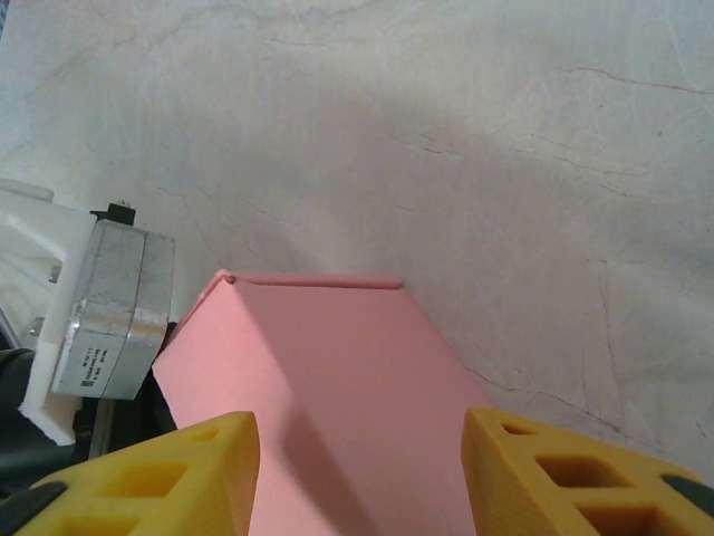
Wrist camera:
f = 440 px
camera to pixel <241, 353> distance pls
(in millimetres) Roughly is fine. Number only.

123

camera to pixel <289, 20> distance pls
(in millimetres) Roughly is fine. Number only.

236

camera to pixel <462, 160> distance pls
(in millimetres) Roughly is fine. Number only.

182

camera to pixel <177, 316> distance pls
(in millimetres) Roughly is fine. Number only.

285

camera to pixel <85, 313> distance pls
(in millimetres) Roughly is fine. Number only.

120

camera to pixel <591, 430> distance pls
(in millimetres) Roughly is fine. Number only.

154

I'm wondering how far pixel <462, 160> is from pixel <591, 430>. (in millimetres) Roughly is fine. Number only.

113

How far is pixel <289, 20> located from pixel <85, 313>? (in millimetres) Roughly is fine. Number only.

191

